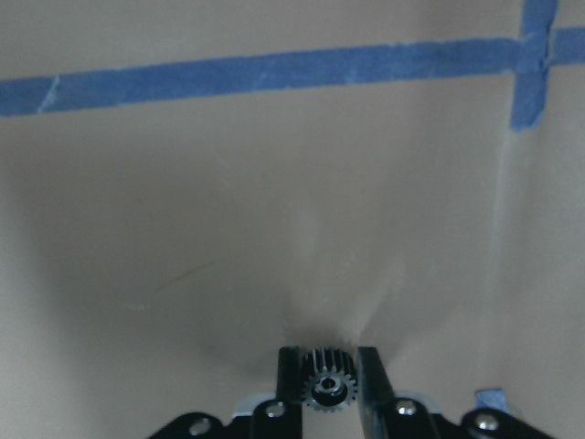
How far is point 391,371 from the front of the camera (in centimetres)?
16.3

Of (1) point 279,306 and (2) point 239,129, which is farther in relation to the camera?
(1) point 279,306

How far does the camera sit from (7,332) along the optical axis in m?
0.15

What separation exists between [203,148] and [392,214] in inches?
2.51

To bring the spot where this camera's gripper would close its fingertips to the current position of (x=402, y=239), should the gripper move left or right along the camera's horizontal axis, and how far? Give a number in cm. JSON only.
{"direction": "right", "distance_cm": 2.4}

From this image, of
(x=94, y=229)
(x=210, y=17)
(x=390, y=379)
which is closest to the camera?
(x=210, y=17)

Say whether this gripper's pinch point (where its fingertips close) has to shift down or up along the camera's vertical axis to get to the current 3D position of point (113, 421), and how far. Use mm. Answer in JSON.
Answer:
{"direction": "down", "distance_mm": 23}

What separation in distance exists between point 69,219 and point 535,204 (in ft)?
0.50

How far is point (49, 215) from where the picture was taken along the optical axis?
0.449ft

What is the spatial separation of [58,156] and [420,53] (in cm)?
11.2

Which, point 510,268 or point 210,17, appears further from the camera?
point 510,268

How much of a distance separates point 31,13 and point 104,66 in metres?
0.02

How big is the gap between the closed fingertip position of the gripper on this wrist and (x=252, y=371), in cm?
2.9

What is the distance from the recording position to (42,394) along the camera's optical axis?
0.541ft

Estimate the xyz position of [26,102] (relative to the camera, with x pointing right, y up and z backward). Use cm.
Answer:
(-7.8, 3.5, -12.4)

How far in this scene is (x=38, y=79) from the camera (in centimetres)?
12.1

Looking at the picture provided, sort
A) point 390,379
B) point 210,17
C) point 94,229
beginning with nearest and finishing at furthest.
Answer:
point 210,17 → point 94,229 → point 390,379

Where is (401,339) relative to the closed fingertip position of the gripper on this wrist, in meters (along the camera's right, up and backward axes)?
(0.027, 0.013, 0.003)

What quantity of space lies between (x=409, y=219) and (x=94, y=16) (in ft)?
0.36

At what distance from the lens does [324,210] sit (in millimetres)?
138

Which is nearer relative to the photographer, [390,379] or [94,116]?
[94,116]

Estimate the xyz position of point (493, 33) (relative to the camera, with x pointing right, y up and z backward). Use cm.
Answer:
(5.5, 5.3, -11.8)

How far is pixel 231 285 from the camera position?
148 millimetres

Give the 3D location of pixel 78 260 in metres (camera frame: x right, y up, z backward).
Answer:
(-0.073, -0.013, -0.143)

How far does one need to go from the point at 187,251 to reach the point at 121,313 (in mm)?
36

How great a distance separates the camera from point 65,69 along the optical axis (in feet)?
0.40

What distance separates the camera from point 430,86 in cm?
12.3
